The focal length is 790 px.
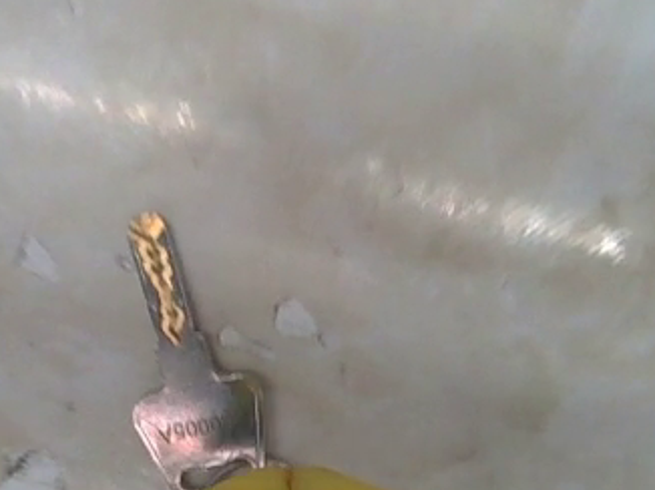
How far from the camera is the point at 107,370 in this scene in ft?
0.466

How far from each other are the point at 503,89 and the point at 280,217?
0.149 ft

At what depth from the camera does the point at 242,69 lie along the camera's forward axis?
0.449 feet

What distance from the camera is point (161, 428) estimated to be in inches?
5.67

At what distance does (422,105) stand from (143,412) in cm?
7.5

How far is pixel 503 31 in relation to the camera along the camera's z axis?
0.139 metres

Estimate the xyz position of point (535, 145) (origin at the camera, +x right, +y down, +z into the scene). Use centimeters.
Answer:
(3.7, -1.8, 14.2)

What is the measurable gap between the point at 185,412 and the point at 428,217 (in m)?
0.056

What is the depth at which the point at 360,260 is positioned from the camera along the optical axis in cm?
14.2

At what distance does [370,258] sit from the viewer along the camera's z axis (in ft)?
0.467

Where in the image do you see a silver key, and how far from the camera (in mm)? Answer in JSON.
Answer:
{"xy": [183, 374], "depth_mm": 143}

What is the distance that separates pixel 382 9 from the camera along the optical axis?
0.137 meters

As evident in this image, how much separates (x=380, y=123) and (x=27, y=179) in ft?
0.208

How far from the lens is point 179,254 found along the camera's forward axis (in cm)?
14.0

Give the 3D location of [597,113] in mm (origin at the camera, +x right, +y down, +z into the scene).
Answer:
(48, -23, 141)
